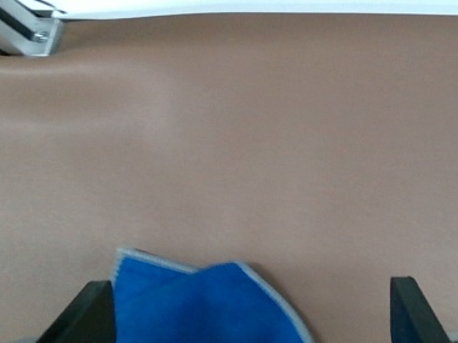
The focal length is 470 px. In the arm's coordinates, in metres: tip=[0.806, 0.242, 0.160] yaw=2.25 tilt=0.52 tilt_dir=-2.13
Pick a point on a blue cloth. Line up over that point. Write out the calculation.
Blue cloth: at (211, 336)
Where the gripper would land: (313, 290)
Offset right in the picture ≈ -0.059 m
Offset up in the picture ≈ -0.026 m
Picture right, in the arm's axes = (cos(yaw), sin(yaw)) = (cos(2.25), sin(2.25)) = (-0.628, 0.778)
Picture up, in the arm's axes = (-sin(yaw), cos(yaw)) = (-0.778, -0.628)
Move = offset right · picture right + offset up · picture up = -0.059 · (-0.628, 0.778) + (-0.026) · (-0.778, -0.628) = (0.057, -0.030) m
Target = tip + move = (0.806, 0.242) + (0.057, -0.030) = (0.863, 0.212) m
Distance to move = √(0.057² + (-0.030)²) = 0.064 m
Lined up to begin with (within 0.02 m)? 0.064 ≥ 0.02, so no
